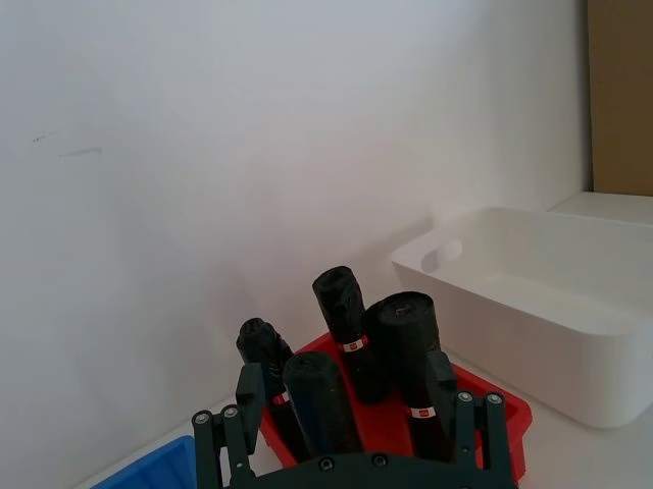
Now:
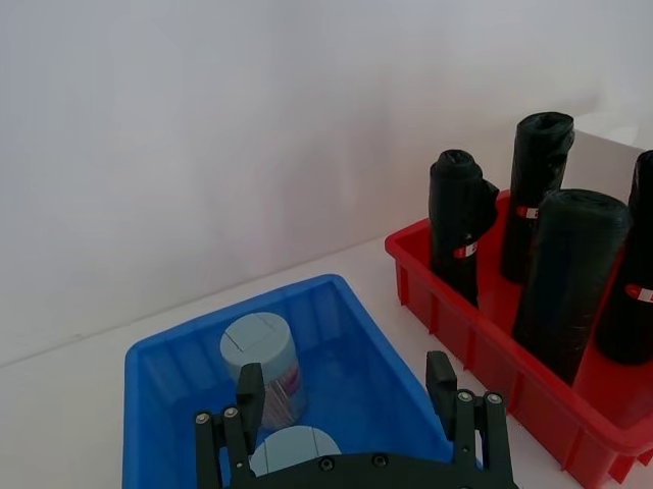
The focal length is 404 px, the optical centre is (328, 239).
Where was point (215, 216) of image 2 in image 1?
[98, 396]
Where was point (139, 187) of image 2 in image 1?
[19, 390]
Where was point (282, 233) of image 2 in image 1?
[167, 396]
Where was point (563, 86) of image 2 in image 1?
[397, 218]
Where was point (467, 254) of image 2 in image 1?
[285, 400]
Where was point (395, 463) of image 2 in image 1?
on the gripper
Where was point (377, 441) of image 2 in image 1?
out of view
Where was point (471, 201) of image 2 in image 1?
[269, 359]
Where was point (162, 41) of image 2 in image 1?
[26, 273]
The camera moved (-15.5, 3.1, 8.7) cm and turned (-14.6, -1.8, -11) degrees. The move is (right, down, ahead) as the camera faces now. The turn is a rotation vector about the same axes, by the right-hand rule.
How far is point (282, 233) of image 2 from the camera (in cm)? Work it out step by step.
Same point in image 1: (167, 396)
Lens distortion: small
Corrected for the turn = (167, 396) rotated by (14.6, 1.8, 11) degrees = (174, 256)
Shift in x = 174 − 282 = -108 px
Pixels from centre = 174 − 328 = -154 px
Depth = (focal length × move right − pixels from centre × move ahead) ÷ shift = (404 × (-15.5) − (-154) × 8.7) ÷ (-108) = (-6262 − (-1339.8)) ÷ (-108) = -4922.2 ÷ (-108) = 45.6 cm
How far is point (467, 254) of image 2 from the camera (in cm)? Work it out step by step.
Same point in image 1: (285, 400)
Lens distortion: small
Corrected for the turn = (285, 400) rotated by (14.6, 1.8, 11) degrees = (282, 281)
Shift in x = 282 − 467 = -185 px
Pixels from centre = 282 − 328 = -46 px
Depth = (focal length × move right − pixels from centre × move ahead) ÷ shift = (404 × (-15.5) − (-46) × 8.7) ÷ (-185) = (-6262 − (-400.2)) ÷ (-185) = -5861.8 ÷ (-185) = 31.7 cm
